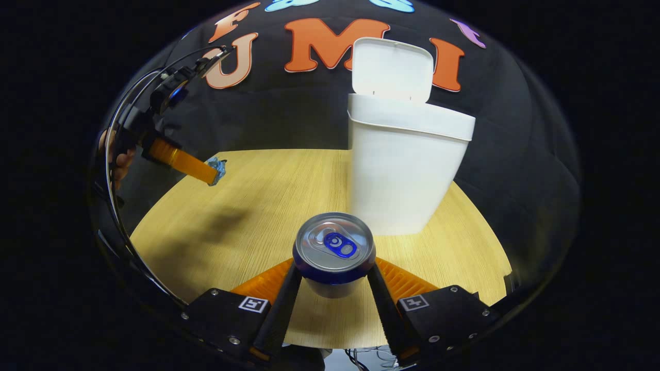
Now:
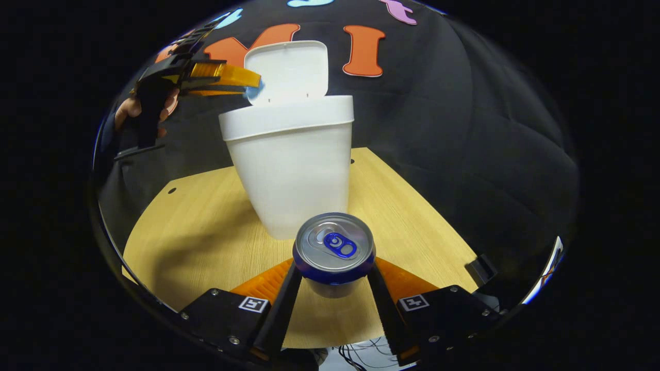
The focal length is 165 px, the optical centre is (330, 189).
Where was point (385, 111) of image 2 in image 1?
hidden
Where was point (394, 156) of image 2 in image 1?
hidden
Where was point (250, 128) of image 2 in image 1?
moved
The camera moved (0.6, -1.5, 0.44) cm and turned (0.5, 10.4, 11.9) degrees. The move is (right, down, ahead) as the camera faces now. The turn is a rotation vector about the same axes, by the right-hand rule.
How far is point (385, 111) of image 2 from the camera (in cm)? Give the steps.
In image 1: hidden, so can't triangulate
Depth by eye ≈ 50.1 cm
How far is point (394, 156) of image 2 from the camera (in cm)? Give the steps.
In image 1: hidden, so can't triangulate
Depth by eye ≈ 66.4 cm
